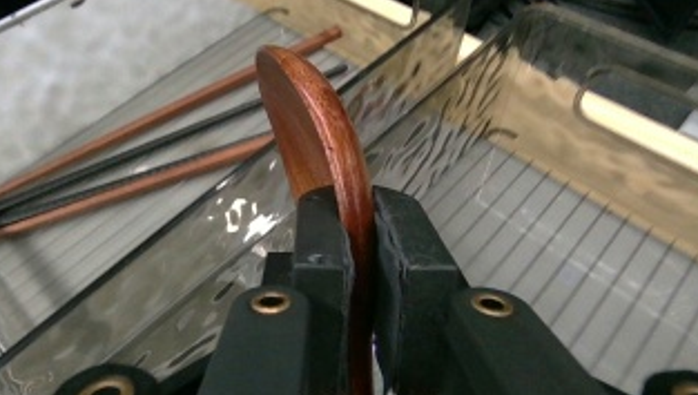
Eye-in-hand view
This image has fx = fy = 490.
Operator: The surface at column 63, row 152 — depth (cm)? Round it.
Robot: 26
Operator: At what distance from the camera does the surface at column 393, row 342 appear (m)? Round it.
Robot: 0.07
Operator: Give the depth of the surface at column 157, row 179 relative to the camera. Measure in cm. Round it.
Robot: 25
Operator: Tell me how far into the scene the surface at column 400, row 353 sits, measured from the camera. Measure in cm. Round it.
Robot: 7
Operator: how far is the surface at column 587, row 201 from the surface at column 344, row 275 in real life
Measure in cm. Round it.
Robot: 21
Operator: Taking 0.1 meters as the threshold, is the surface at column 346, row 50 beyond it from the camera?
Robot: yes
